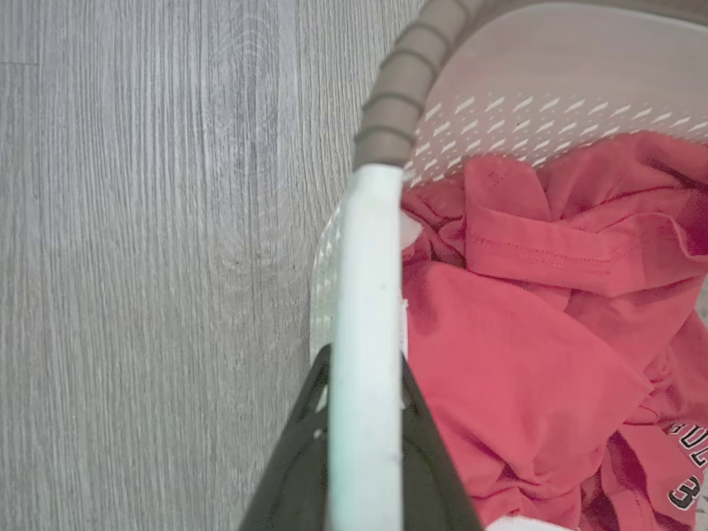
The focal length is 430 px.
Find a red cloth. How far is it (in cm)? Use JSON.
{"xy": [565, 252], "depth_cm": 19.1}
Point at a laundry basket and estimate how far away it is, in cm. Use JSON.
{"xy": [526, 76], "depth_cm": 15.0}
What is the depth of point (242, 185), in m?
0.24
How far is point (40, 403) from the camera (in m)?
0.20
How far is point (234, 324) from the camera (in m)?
0.23
